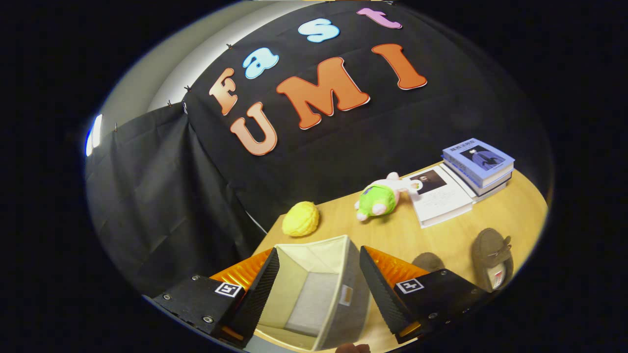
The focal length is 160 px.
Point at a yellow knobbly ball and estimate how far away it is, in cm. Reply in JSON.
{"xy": [301, 219], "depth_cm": 57.9}
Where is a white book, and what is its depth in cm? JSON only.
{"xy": [439, 195], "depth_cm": 37.2}
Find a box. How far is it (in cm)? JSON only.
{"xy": [319, 294], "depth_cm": 30.5}
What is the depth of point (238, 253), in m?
0.898
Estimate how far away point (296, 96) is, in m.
0.639
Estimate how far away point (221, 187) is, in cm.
93.6
